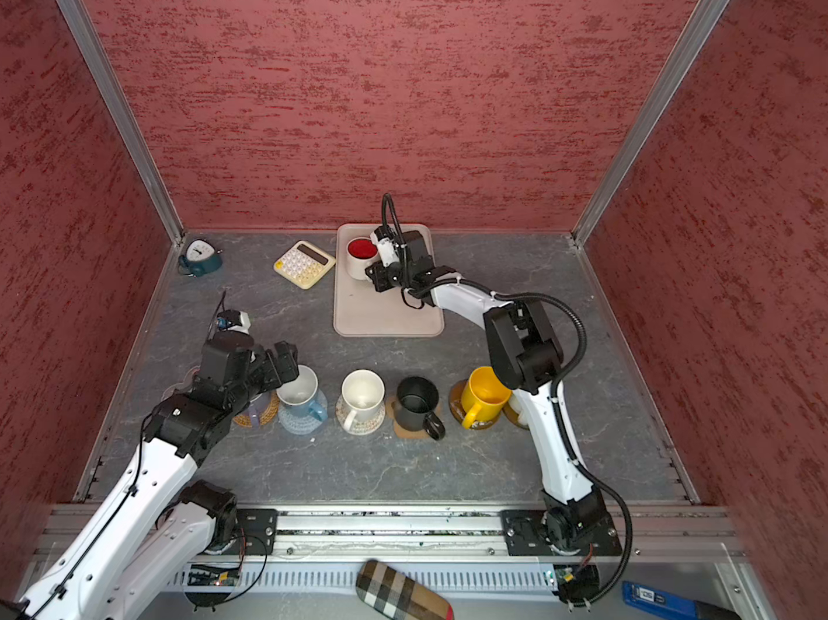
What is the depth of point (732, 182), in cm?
76.4
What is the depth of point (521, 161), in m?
1.076
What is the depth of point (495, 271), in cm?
116.8
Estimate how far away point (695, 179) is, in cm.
85.1
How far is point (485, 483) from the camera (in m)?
0.817
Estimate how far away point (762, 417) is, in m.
0.703
